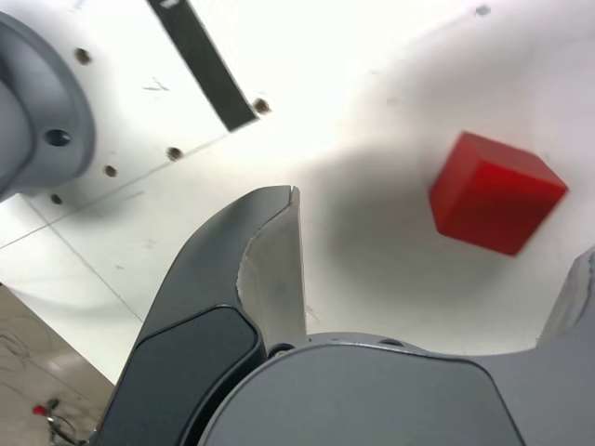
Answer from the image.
Q1. Does the gap between the lens and the red cube located at (496, 193) exceed 9 cm? Yes or no?
A1. yes

Q2. Has the narrow black strip located at (205, 64) got more than 15 cm of space between it and the camera? Yes or no?
A2. yes

Q3. Taking depth into account, what's the distance between the narrow black strip located at (205, 64) and the red cube located at (496, 193), in cm? Leave out the unit.
A3. 15.5

Q4. If I drew a straight line from the spot at pixel (193, 198) to the spot at pixel (379, 282), how long would it be, in cm? Leave out the unit.
A4. 13.7

Q5. Checking: how far is the spot at pixel (441, 217) from my camera right now, in cm? Leave out the unit.
A5. 17.5

Q6. depth from camera for the spot at pixel (107, 255)
(in cm) Leave out the unit.
A6. 28.4

Q7. depth of the spot at pixel (424, 31)
(in cm) Leave out the unit.
A7. 16.3

